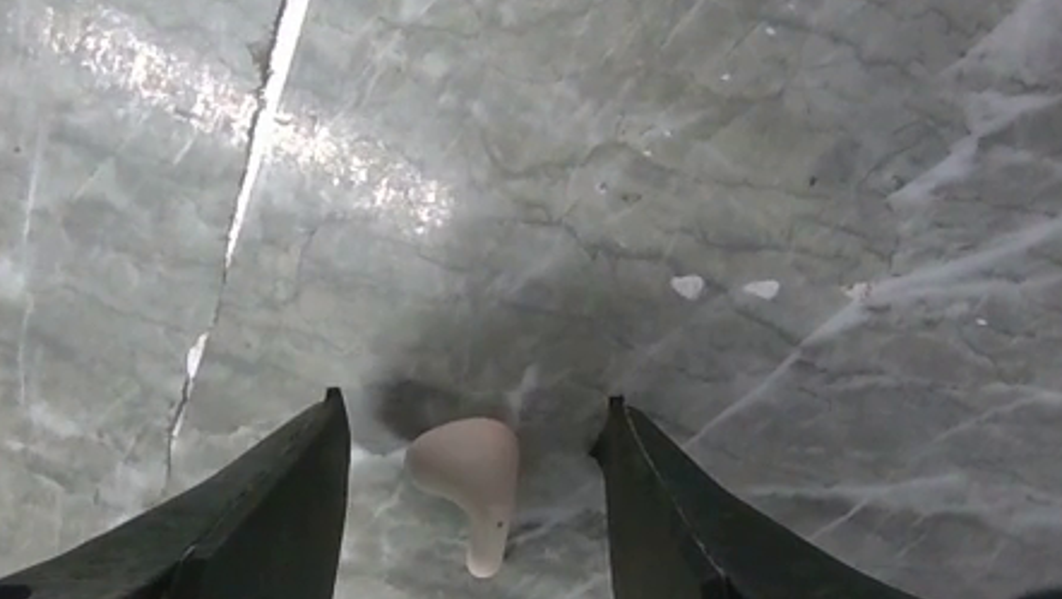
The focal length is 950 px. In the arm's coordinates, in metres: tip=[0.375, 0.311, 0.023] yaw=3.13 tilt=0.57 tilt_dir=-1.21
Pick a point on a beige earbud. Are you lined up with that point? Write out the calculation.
Beige earbud: at (464, 460)
Where the gripper would land: (482, 409)
Gap right in the image ≈ -0.002 m
Gap up in the image ≈ -0.008 m
Image right, in the arm's axes = (cos(yaw), sin(yaw)) = (cos(3.13), sin(3.13)) = (-1.000, 0.012)
Image up, in the arm's axes = (-sin(yaw), cos(yaw)) = (-0.012, -1.000)
Move = gap right * image right + gap up * image up = -0.002 * (-1.000, 0.012) + (-0.008) * (-0.012, -1.000) = (0.002, 0.008) m
Goal = tip + move = (0.375, 0.311) + (0.002, 0.008) = (0.377, 0.319) m
Length of the move = sqrt(0.002^2 + 0.008^2) = 0.008 m
Lined up (within 0.02 m)? 0.008 < 0.02, so yes
